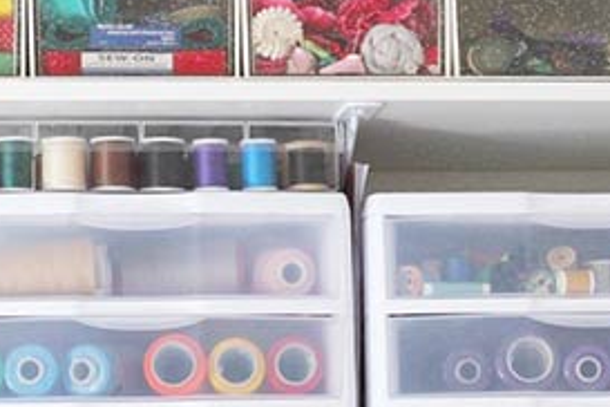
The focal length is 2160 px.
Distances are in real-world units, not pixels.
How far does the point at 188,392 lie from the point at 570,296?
12.7 inches

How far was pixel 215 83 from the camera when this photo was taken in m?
1.73

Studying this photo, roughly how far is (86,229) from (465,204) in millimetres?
313

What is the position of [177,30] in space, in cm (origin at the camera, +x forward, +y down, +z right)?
(177, -14, -10)

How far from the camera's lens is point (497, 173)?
6.89 feet

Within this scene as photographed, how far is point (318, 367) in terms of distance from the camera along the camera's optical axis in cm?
177

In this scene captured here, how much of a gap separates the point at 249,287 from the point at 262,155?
0.11m

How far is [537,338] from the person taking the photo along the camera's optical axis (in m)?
1.78

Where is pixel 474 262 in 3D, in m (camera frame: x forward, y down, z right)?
(1.79, 0.05, 0.14)

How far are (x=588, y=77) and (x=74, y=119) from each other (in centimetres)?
43

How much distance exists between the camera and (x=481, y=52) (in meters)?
1.79

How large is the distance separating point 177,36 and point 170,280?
7.9 inches

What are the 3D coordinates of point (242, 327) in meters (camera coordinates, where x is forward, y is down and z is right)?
(1.76, 0.10, -0.05)

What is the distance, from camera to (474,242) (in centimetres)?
179

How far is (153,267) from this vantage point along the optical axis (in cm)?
176

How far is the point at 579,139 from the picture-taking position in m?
1.93

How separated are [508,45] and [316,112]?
0.17 metres

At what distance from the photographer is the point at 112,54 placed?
177cm
